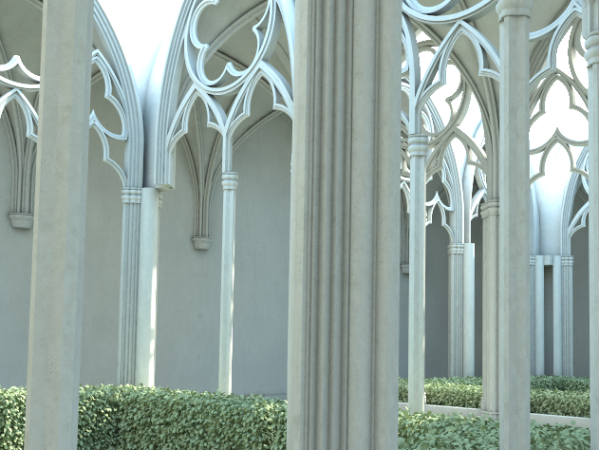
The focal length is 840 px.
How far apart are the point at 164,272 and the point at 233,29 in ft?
22.8

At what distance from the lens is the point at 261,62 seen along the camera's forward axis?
11.8 metres

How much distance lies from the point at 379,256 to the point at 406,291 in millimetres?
21589

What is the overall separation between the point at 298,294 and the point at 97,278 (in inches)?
564

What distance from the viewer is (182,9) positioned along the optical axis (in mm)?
13162

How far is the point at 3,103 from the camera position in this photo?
1210 cm

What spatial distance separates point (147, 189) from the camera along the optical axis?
13480 millimetres

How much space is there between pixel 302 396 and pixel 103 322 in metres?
14.4

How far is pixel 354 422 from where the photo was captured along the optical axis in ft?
13.2

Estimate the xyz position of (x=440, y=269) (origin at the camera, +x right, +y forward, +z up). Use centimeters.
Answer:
(447, 2683, -141)

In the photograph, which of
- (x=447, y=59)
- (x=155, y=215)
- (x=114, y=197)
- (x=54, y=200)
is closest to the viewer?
(x=54, y=200)

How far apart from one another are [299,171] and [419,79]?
242 inches

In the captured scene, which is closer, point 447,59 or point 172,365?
point 447,59

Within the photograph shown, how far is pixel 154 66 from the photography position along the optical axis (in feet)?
48.3

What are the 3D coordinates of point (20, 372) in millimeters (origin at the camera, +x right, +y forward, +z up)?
(-5514, 16285, -2911)

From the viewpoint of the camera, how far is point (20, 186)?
54.2ft

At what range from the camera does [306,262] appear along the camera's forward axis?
4113 mm

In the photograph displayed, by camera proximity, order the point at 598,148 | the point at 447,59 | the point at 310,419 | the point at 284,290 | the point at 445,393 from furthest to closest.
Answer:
1. the point at 284,290
2. the point at 445,393
3. the point at 447,59
4. the point at 598,148
5. the point at 310,419

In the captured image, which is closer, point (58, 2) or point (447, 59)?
point (58, 2)

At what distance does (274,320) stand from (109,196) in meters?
5.65

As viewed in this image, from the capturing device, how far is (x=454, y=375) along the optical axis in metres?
19.6

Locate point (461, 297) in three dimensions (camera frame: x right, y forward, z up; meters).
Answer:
(3.81, 19.89, -1.71)

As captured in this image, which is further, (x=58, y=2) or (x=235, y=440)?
(x=235, y=440)
